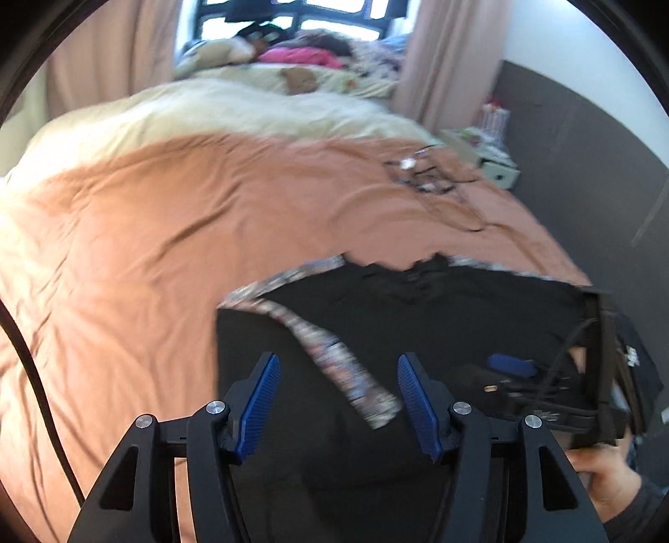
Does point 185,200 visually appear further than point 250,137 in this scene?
No

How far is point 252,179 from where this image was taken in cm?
45.0

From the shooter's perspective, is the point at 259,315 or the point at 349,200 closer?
the point at 259,315

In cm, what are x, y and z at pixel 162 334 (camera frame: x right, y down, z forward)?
(-20.2, 5.5, 24.6)

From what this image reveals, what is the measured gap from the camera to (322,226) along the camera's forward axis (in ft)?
1.311

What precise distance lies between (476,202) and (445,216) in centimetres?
17.7

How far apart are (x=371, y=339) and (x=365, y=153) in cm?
48.2

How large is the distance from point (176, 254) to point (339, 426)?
1.035ft

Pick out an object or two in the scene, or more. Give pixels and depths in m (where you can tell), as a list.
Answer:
- bright window (318, 16)
- rumpled orange quilt (188, 234): 0.346 m

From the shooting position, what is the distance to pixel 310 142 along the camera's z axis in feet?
1.883

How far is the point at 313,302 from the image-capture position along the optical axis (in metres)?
0.305

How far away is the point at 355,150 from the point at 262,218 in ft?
1.085

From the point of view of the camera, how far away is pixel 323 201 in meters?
0.440

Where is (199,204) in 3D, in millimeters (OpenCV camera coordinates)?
(-241, -148, 389)

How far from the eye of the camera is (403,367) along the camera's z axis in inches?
4.13

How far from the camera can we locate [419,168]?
0.596 metres

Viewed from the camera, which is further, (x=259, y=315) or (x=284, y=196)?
(x=284, y=196)

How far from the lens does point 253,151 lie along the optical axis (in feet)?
1.588
